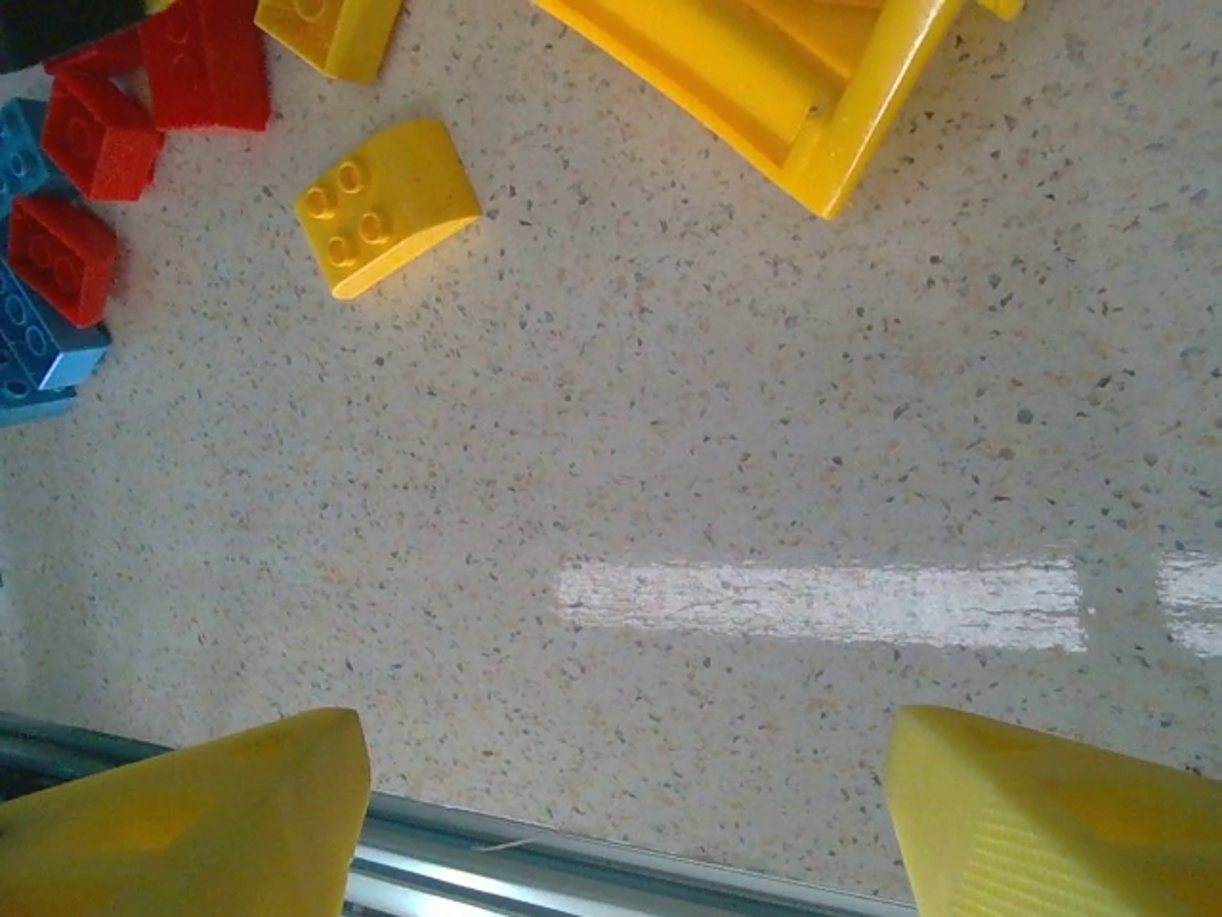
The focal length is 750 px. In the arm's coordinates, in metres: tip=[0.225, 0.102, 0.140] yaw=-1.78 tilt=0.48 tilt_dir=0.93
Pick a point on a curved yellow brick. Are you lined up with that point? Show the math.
Curved yellow brick: at (388, 201)
Where the gripper would land: (826, 478)
Offset right in the picture ≈ -0.129 m
Offset up in the picture ≈ 0.077 m
Picture right, in the arm's axes = (cos(yaw), sin(yaw)) = (cos(-1.78), sin(-1.78)) = (-0.208, -0.978)
Picture up, in the arm's axes = (-sin(yaw), cos(yaw)) = (0.978, -0.208)
Move = offset right · picture right + offset up · picture up = -0.129 · (-0.208, -0.978) + 0.077 · (0.978, -0.208) = (0.102, 0.110) m
Goal = tip + move = (0.225, 0.102) + (0.102, 0.110) = (0.327, 0.212) m
Distance to move = √(0.102² + 0.110²) = 0.150 m
Lined up (within 0.02 m)? 0.150 ≥ 0.02, so no
